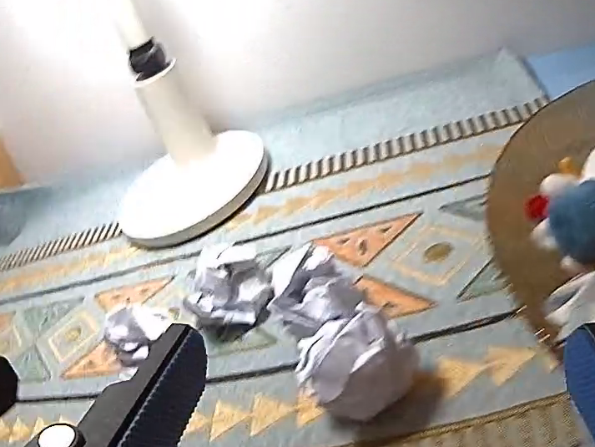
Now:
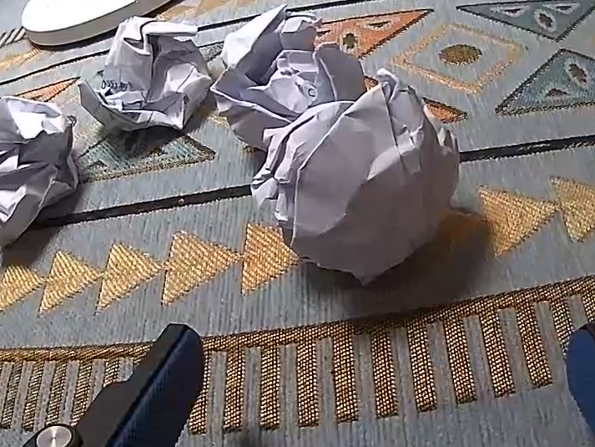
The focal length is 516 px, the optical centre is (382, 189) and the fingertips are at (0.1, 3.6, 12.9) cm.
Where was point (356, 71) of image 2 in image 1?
[355, 292]
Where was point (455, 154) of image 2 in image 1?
[412, 344]
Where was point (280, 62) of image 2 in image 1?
[310, 286]
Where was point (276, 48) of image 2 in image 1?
[307, 276]
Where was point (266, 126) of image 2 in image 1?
[302, 334]
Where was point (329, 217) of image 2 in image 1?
[335, 392]
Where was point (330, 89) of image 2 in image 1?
[338, 308]
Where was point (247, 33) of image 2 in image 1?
[287, 268]
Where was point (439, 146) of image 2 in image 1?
[397, 344]
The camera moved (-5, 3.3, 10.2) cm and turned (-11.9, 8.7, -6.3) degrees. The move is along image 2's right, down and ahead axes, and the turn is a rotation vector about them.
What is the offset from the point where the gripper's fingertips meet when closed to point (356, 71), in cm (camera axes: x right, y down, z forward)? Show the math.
In image 1: (355, 292)
Lens distortion: small
With the camera's turn undone = (355, 292) rotated by (11.9, -8.7, 6.3) degrees = (271, 177)
Disparity in y = 177 − 71 = 106 px
Pixels from centre = 177 − 189 = -12 px
Depth = (focal length × move down − pixels from centre × move ahead) ÷ disparity = (516 × 3.3 − (-12) × 10.2) ÷ 106 = (1702.8 − (-122.4)) ÷ 106 = 1825.2 ÷ 106 = 17.2 cm
Right of the camera = (x − centre x) × depth ÷ focal length = (356 − 382) × 17.2 ÷ 516 = -0.9 cm
Down from the camera = (y − centre y) × depth ÷ focal length = (71 − 189) × 17.2 ÷ 516 = -3.9 cm
Offset = (right, down, depth) − fingertips = (-0.9, -3.9, 17.2) − (0.1, 3.6, 12.9) = (-1.0, -7.5, 4.3) cm
Between the fingers? no
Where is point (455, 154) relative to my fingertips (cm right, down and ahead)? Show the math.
In image 1: (412, 344)
Lens distortion: small
With the camera's turn undone = (412, 344) rotated by (11.9, -8.7, 6.3) degrees = (323, 231)
Disparity in x = 323 − 455 = -132 px
Pixels from centre = 323 − 382 = -59 px
Depth = (focal length × move right − pixels from centre × move ahead) ÷ disparity = (516 × (-5) − (-59) × 10.2) ÷ (-132) = (-2580 − (-601.8)) ÷ (-132) = -1978.2 ÷ (-132) = 15.0 cm
Right of the camera = (x − centre x) × depth ÷ focal length = (455 − 382) × 15.0 ÷ 516 = 2.1 cm
Down from the camera = (y − centre y) × depth ÷ focal length = (154 − 189) × 15.0 ÷ 516 = -1.0 cm
Offset = (right, down, depth) − fingertips = (2.1, -1.0, 15.0) − (0.1, 3.6, 12.9) = (2.0, -4.6, 2.1) cm
Between the fingers? no
